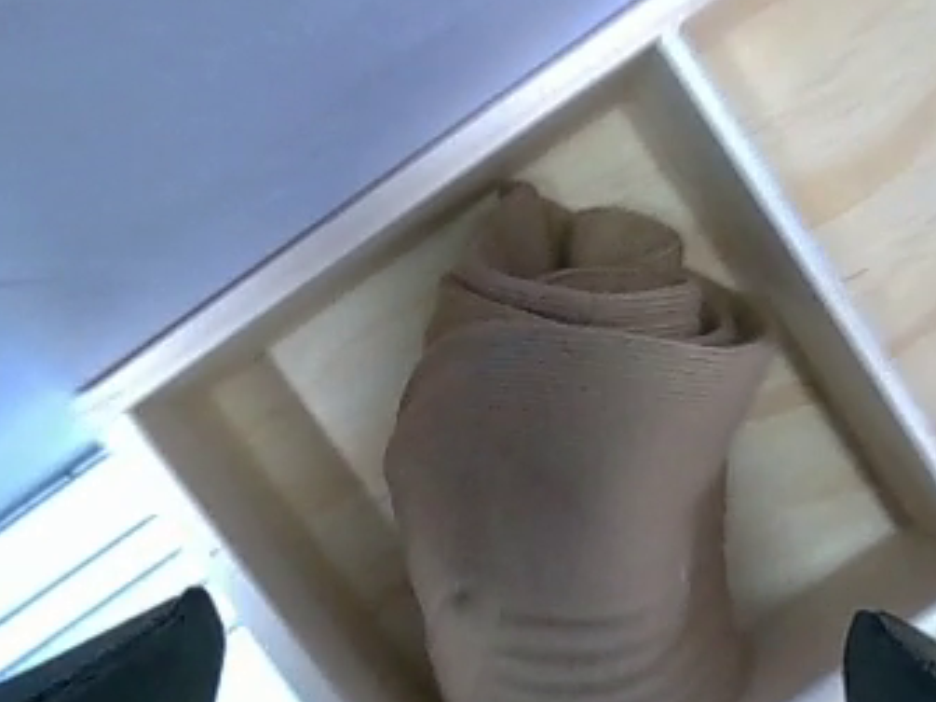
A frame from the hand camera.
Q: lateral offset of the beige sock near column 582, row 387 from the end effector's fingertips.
Right by 0.7 cm.
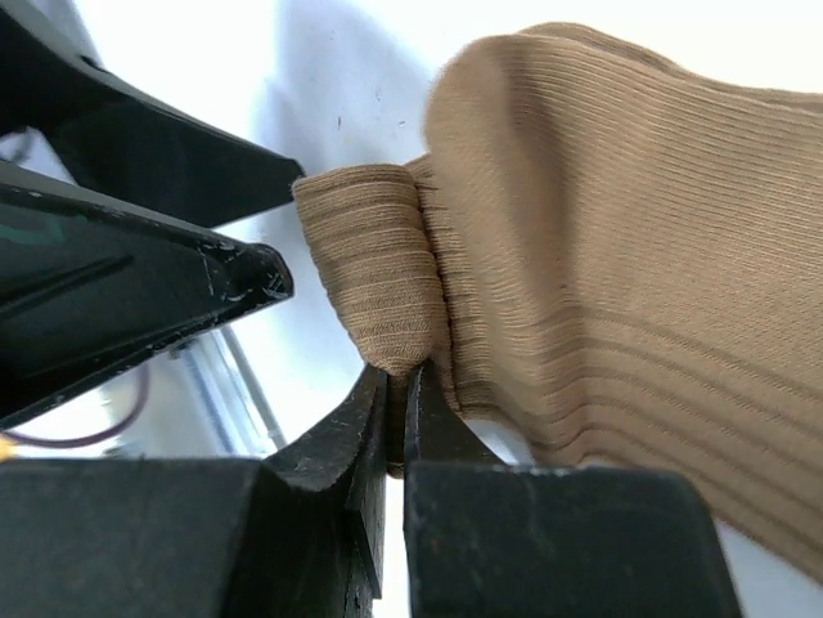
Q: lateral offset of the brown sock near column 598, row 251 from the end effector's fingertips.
Right by 4.1 cm.
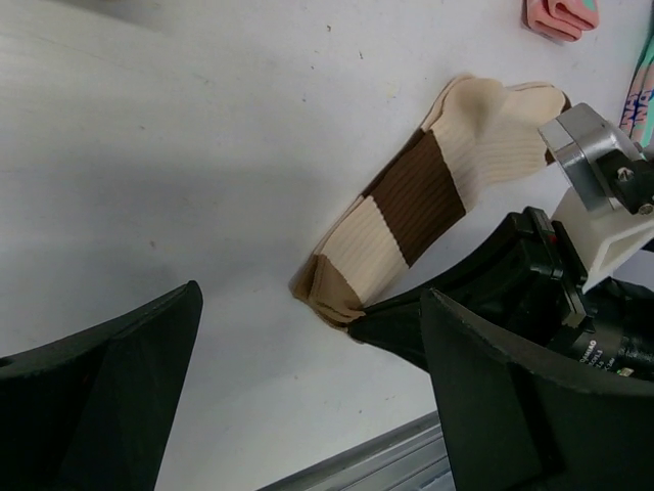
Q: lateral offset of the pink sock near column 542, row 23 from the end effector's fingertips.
Right by 17.2 cm.
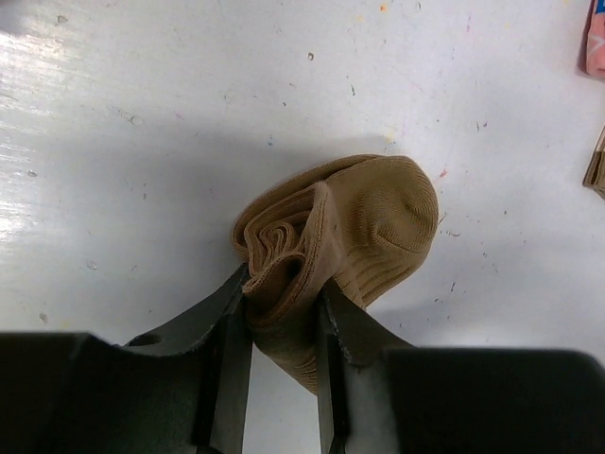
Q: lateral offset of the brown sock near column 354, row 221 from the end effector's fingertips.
Right by 2.9 cm.
